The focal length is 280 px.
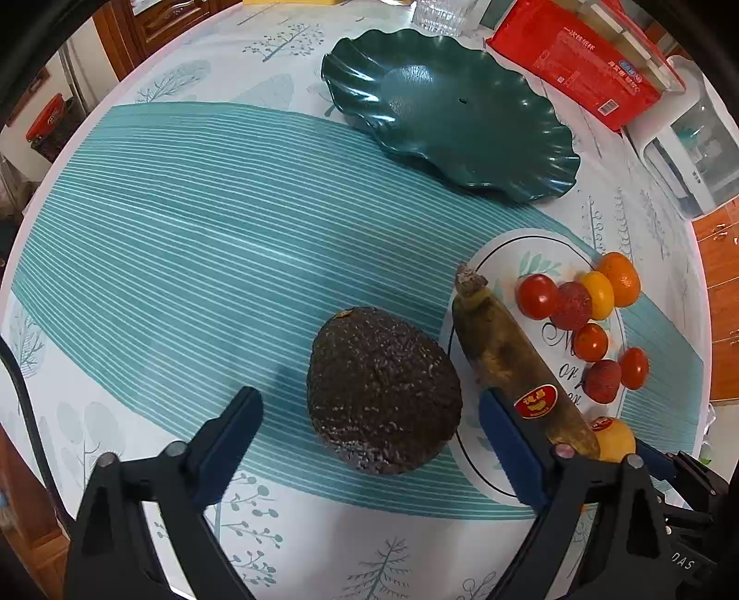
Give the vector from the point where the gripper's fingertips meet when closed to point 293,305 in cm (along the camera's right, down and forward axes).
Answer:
(-3.8, -3.8, 1.3)

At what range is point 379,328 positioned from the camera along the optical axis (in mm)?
100

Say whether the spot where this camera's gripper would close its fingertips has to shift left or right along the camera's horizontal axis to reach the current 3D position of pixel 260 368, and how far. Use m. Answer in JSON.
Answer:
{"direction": "left", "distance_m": 0.054}

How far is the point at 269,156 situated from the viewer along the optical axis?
15.9cm

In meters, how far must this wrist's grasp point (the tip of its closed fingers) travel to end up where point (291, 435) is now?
0.047

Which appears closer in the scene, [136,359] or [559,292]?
[136,359]

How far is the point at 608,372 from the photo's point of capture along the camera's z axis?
0.460ft

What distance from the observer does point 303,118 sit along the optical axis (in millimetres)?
169

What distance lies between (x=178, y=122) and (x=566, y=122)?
430 millimetres

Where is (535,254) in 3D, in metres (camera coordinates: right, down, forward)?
(0.120, -0.042, 0.176)

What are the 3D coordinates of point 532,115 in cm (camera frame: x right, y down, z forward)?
(17.0, -20.5, 20.4)

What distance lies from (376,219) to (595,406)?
0.218 meters

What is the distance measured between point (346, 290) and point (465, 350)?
2.67 inches

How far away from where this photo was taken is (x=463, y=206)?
0.567ft

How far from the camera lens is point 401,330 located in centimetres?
10.1

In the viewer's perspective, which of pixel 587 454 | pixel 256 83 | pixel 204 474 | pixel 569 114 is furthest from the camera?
pixel 569 114

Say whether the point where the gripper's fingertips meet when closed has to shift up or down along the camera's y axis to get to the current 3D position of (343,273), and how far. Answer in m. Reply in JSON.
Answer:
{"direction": "up", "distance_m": 0.056}

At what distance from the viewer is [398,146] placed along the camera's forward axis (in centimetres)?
14.8

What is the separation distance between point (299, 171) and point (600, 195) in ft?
1.001

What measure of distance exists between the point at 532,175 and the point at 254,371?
237 mm

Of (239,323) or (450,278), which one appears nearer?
(239,323)

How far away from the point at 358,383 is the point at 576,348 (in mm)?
165

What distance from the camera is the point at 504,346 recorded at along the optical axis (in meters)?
0.114

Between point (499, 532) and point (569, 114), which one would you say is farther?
point (569, 114)

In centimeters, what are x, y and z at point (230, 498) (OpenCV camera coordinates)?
(-7.5, 10.1, 11.7)

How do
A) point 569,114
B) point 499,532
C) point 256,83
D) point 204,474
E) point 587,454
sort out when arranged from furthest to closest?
point 569,114 > point 256,83 > point 499,532 > point 587,454 > point 204,474

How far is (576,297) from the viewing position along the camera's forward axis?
0.146 meters
